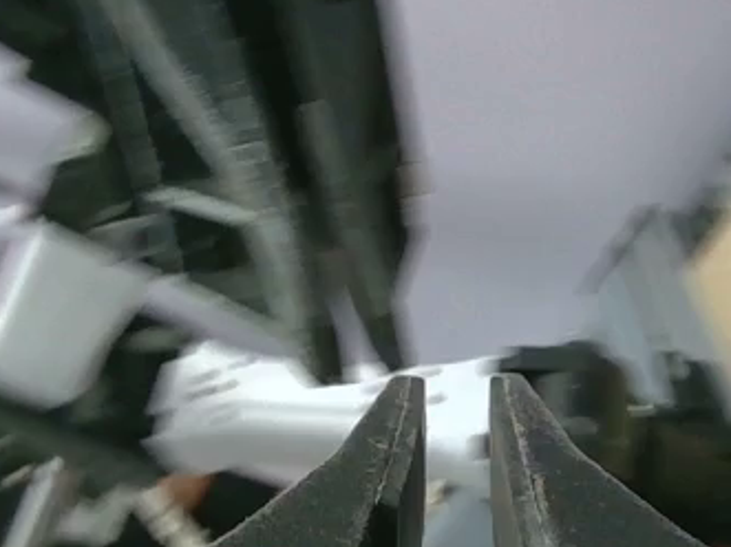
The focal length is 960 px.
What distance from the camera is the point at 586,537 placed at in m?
0.080

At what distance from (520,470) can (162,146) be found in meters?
0.146

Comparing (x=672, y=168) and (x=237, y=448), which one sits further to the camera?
(x=672, y=168)

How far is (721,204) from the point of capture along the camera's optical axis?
0.710m

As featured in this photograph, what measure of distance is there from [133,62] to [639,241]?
61.8cm

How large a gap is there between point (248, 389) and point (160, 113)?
32.2cm

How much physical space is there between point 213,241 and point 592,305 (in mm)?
632

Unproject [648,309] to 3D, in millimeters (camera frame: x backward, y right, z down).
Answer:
(-717, 217, 28)

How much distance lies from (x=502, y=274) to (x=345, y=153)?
0.629 metres

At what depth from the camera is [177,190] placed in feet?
0.729

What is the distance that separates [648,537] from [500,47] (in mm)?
651

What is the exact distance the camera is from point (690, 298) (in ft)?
2.202

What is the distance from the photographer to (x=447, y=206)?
77.5 centimetres

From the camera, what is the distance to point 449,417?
491mm

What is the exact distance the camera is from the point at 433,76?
715 mm

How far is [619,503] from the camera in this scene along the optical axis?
0.292 ft

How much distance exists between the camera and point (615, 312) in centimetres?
77.2

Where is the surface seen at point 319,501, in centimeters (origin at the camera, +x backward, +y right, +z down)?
(-9.3, -0.4, 2.2)

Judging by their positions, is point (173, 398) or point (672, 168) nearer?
point (173, 398)

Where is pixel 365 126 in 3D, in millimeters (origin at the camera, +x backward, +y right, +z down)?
(-197, 0, -30)
